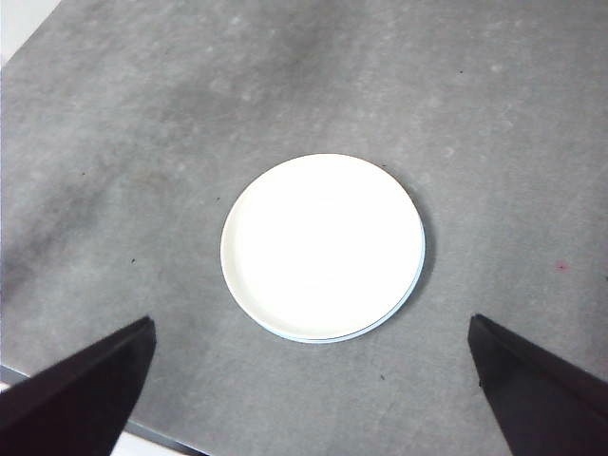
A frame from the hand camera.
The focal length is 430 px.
[INFO] the white plate camera distance: 454 mm.
[INFO] the white plate breadth: 211 mm.
